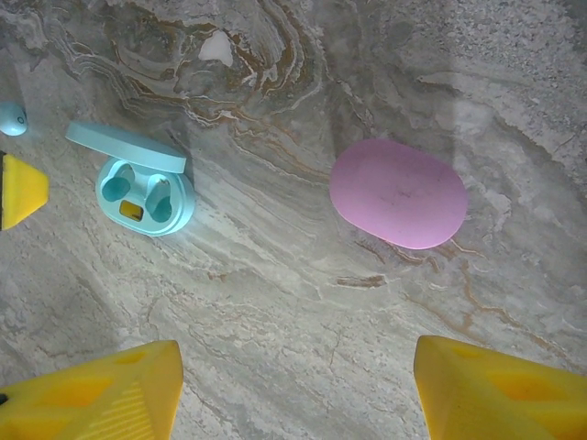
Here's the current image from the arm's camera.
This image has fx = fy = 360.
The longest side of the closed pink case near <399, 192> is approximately 6 cm.
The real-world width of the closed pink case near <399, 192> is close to 4 cm.
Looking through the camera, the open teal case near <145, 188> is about 19 cm away.
